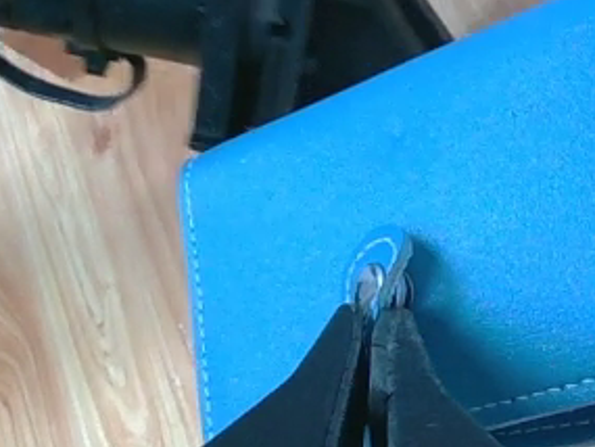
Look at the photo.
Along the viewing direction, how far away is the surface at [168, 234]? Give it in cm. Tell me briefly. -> The distance from the camera to the surface at [168, 234] is 41 centimetres.
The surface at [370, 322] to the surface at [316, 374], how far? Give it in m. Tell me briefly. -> Measured in 3D, the distance from the surface at [370, 322] to the surface at [316, 374] is 0.03 metres.
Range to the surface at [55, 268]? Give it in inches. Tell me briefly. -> The camera sees the surface at [55, 268] at a depth of 18 inches.
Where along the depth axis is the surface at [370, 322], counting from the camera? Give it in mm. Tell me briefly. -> Relative to the camera, the surface at [370, 322] sits at a depth of 139 millimetres.
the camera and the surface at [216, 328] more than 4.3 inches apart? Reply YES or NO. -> YES.
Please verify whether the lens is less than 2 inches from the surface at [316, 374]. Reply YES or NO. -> NO.
